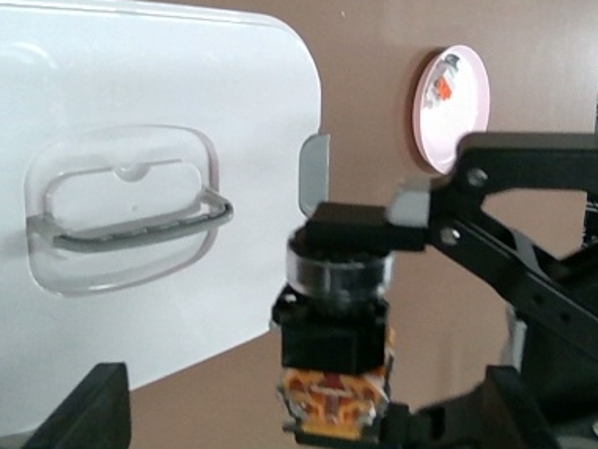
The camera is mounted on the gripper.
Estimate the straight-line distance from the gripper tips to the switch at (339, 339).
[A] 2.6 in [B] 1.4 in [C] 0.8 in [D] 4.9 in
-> [B]
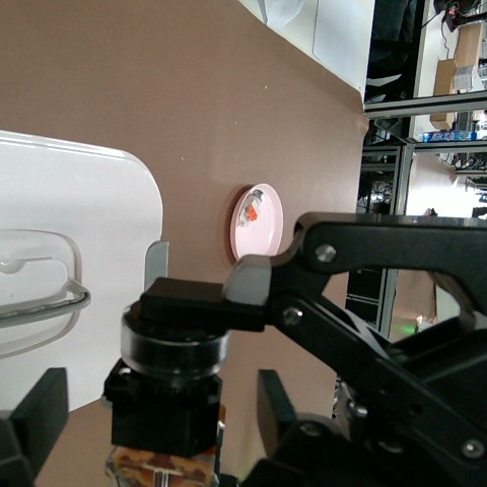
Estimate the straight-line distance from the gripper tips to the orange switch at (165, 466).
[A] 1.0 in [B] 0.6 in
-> [A]
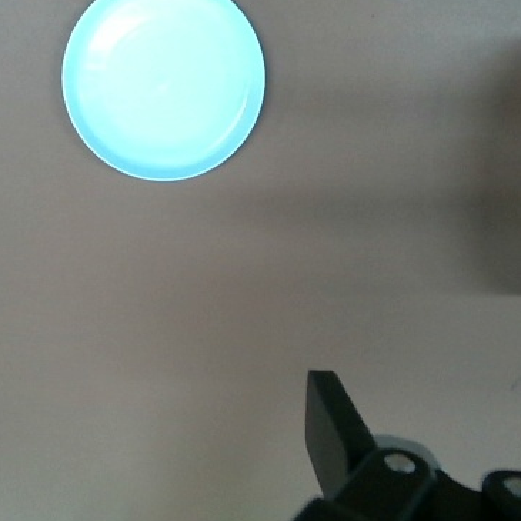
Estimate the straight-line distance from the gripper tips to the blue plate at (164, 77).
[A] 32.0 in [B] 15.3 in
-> [B]
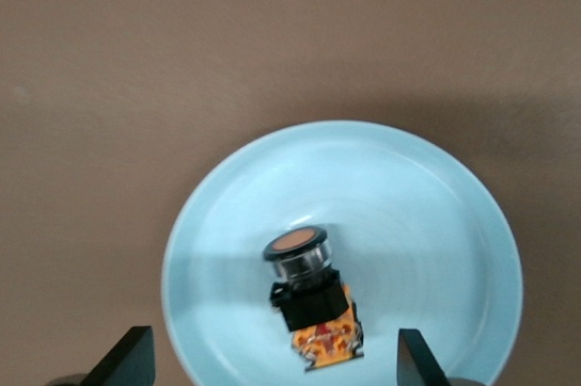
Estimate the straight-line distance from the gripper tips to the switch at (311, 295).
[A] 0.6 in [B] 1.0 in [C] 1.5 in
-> [C]
